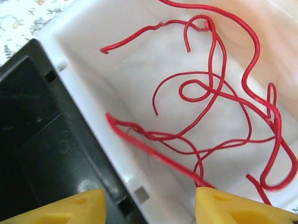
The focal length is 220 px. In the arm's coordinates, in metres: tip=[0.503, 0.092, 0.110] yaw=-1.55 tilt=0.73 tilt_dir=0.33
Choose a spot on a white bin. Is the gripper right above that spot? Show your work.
White bin: pixel (86, 46)
Where the gripper would land: (158, 194)
Offset right in the image ≈ -0.057 m
Offset up in the image ≈ 0.102 m
Image right, in the arm's axes = (cos(yaw), sin(yaw)) = (cos(-1.55), sin(-1.55)) = (0.021, -1.000)
Image up, in the arm's axes = (-sin(yaw), cos(yaw)) = (1.000, 0.021)
Move = offset right × image right + offset up × image up = -0.057 × (0.021, -1.000) + 0.102 × (1.000, 0.021) = (0.101, 0.059) m
Target = tip + move = (0.503, 0.092) + (0.101, 0.059) = (0.604, 0.151) m
Length of the move = √(0.101² + 0.059²) = 0.117 m
Lined up (within 0.02 m)? 0.117 ≥ 0.02, so no
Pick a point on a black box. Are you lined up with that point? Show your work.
Black box: pixel (16, 125)
Where the gripper would land: (158, 194)
Offset right in the image ≈ -0.137 m
Offset up in the image ≈ 0.051 m
Image right, in the arm's axes = (cos(yaw), sin(yaw)) = (cos(-1.55), sin(-1.55)) = (0.021, -1.000)
Image up, in the arm's axes = (-sin(yaw), cos(yaw)) = (1.000, 0.021)
Move = offset right × image right + offset up × image up = -0.137 × (0.021, -1.000) + 0.051 × (1.000, 0.021) = (0.048, 0.138) m
Target = tip + move = (0.503, 0.092) + (0.048, 0.138) = (0.551, 0.230) m
Length of the move = √(0.048² + 0.138²) = 0.146 m
Lined up (within 0.02 m)? 0.146 ≥ 0.02, so no
